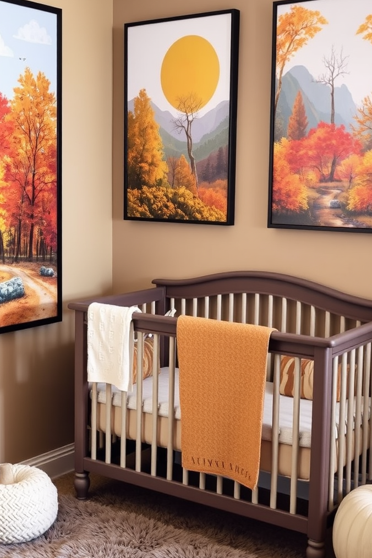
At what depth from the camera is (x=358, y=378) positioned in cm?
269

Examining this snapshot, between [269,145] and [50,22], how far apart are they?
3.25 ft

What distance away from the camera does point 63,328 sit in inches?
134

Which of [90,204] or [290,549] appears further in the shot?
[90,204]

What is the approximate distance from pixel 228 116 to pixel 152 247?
679mm

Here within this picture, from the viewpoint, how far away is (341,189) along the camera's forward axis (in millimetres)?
2997

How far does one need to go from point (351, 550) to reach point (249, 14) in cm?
203

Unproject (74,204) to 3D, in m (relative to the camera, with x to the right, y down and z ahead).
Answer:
(-0.48, -0.32, 3.40)

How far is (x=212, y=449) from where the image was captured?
2.70m

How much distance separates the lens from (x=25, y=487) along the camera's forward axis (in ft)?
8.80

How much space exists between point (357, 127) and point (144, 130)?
0.96 meters

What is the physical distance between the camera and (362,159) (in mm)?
2938

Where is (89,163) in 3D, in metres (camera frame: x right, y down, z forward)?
(-0.42, -0.50, 3.48)

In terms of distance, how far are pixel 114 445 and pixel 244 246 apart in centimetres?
99

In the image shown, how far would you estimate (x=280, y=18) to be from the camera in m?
3.06

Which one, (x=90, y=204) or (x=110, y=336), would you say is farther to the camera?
(x=90, y=204)

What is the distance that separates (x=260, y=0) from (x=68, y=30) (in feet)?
2.58

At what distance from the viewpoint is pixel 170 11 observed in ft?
11.1

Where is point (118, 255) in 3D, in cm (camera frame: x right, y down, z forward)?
(-31, -11, 366)

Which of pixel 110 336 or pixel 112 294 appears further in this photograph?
pixel 112 294

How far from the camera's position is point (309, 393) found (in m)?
2.93
